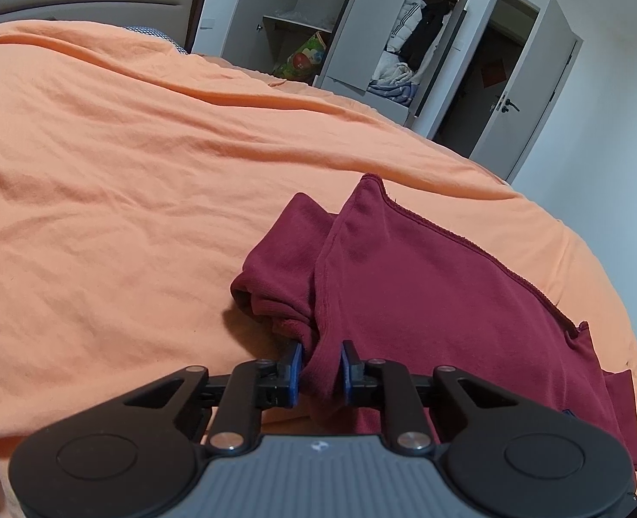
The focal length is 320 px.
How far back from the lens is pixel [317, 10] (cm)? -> ~275.0 cm
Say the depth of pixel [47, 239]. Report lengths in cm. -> ~16.8 cm
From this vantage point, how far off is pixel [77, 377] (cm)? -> ~12.7 cm
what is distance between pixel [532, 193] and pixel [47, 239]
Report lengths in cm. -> ~335.4 cm
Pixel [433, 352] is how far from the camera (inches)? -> ~7.1 in
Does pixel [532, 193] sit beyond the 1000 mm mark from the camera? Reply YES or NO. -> YES
